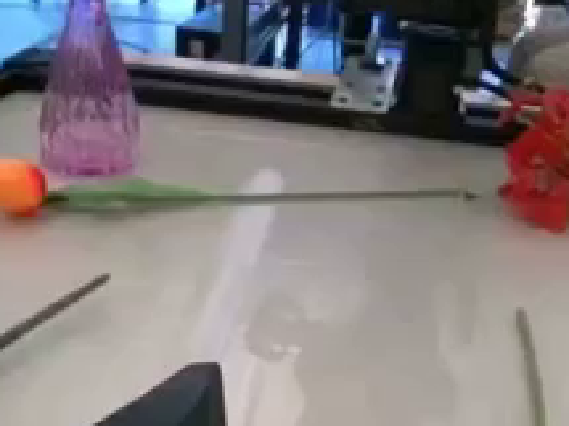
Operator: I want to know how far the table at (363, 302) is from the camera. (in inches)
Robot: 18.2 in.
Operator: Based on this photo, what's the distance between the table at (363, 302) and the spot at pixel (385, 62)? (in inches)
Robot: 17.1 in.
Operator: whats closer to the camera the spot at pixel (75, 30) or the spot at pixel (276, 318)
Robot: The spot at pixel (276, 318).
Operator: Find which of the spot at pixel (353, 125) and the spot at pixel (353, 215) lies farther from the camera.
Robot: The spot at pixel (353, 125).
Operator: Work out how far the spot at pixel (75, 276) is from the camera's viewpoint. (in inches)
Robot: 18.4 in.
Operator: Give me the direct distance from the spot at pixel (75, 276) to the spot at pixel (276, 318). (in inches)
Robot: 4.5 in.
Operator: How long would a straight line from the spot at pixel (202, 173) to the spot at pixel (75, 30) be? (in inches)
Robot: 5.1 in.
